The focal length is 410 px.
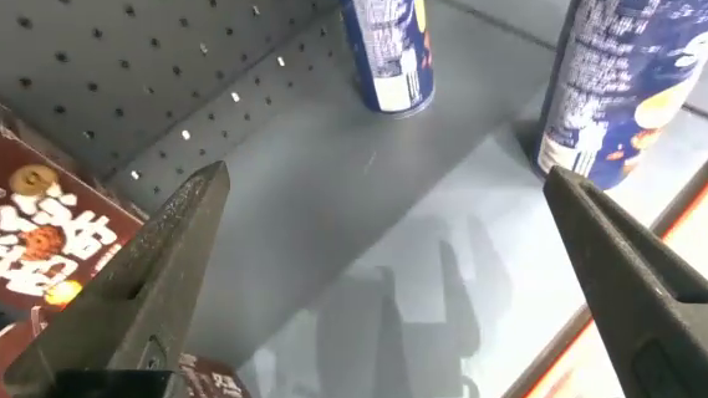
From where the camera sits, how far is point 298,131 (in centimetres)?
35.8

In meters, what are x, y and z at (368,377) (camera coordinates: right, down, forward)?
(0.009, 0.107, 0.247)

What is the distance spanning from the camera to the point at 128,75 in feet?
0.90

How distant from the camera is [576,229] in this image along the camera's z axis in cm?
10.5

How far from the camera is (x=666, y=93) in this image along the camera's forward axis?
0.653ft

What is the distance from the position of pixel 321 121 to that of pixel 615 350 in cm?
30.0

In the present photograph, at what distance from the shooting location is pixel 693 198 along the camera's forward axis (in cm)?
26.4

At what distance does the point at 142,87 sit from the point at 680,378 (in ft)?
1.03

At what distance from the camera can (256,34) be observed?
0.32 m

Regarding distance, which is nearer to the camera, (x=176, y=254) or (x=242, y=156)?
(x=176, y=254)

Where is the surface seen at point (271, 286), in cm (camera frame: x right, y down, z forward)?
(-5.8, 6.1, 28.9)

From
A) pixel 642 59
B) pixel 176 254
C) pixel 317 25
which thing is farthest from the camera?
pixel 317 25

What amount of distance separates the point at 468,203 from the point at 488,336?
92 mm

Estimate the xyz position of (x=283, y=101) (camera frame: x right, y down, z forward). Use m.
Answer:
(-0.064, -0.088, 0.369)

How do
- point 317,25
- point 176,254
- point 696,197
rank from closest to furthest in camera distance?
point 176,254
point 696,197
point 317,25

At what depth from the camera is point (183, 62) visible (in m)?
0.29

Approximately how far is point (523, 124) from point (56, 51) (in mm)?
317

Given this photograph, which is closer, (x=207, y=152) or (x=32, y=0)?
(x=32, y=0)

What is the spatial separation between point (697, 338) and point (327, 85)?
345 mm

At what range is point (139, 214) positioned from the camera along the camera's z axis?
30.9 centimetres

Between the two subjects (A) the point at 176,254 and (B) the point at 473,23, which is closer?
(A) the point at 176,254

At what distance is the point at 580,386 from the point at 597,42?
0.588 ft

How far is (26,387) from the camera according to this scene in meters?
0.06
